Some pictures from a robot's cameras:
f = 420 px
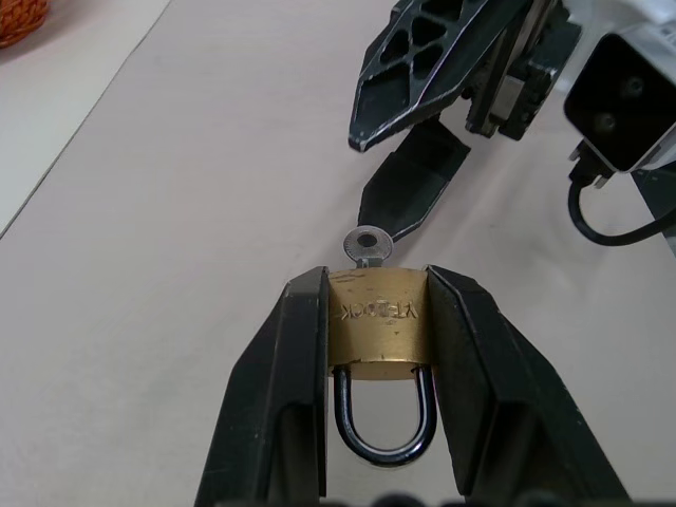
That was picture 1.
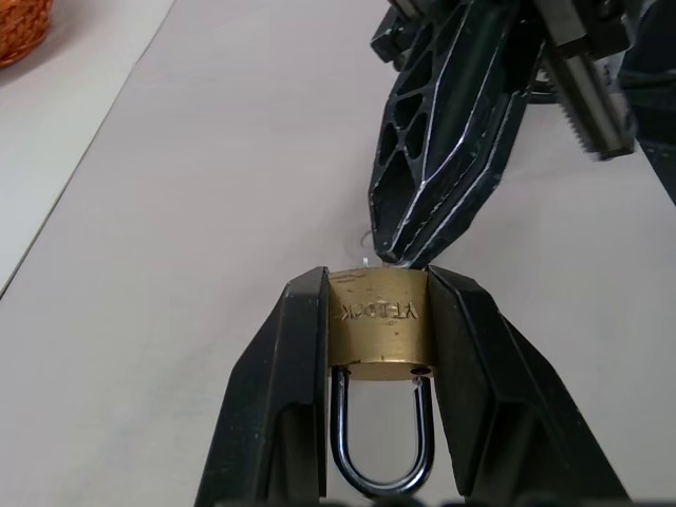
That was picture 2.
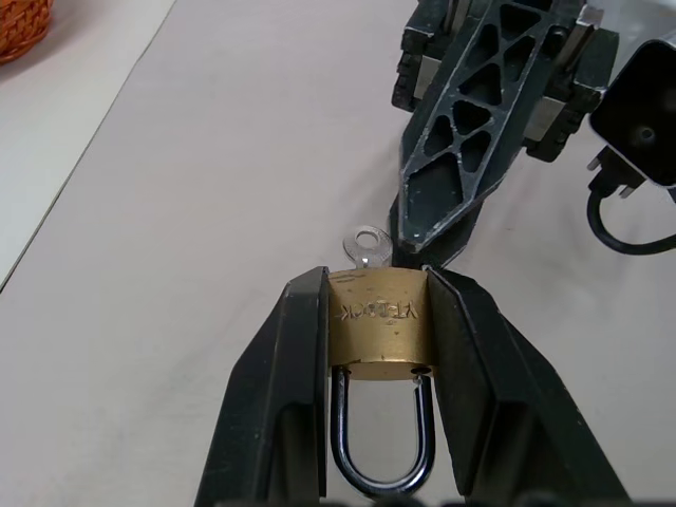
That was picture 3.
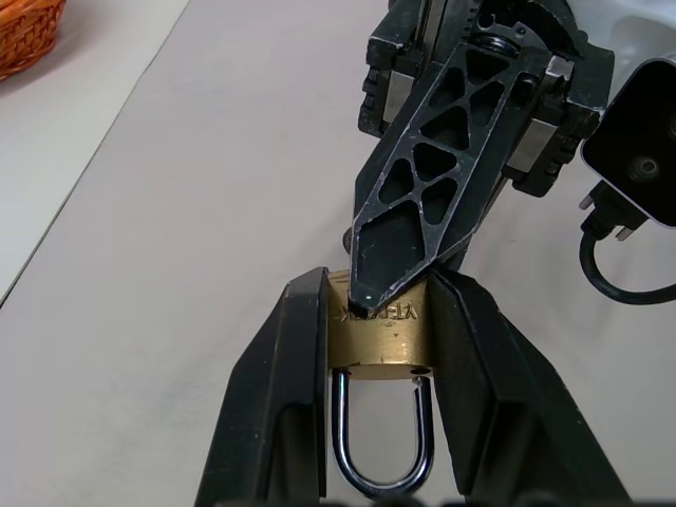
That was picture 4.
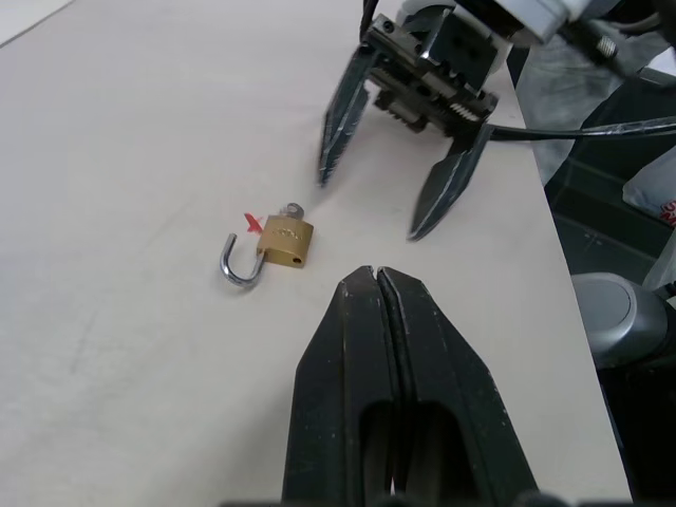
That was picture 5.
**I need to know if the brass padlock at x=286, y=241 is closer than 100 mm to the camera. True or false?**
false

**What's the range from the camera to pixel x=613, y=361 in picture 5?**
368 mm

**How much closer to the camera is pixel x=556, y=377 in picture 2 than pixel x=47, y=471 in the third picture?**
117 mm

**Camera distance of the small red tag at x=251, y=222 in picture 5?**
212 mm

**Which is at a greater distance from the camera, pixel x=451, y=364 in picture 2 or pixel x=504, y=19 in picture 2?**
pixel x=504, y=19 in picture 2

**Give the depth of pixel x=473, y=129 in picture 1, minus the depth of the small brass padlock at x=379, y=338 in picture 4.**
82 mm

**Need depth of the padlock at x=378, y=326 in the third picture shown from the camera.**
86 mm

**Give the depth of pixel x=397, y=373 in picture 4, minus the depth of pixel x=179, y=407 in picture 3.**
-104 mm

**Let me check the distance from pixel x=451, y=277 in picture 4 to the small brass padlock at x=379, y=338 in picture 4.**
19 mm

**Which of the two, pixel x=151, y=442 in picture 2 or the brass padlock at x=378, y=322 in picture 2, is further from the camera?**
pixel x=151, y=442 in picture 2

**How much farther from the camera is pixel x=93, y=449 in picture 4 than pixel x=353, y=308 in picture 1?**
102 mm

